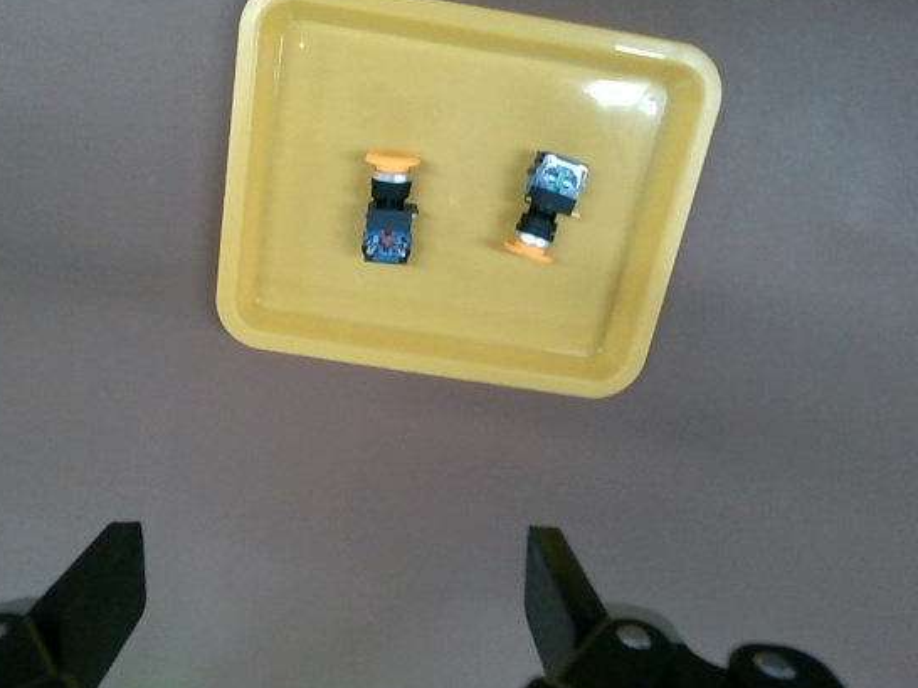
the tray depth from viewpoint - 0.50 m
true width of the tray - 0.33 m
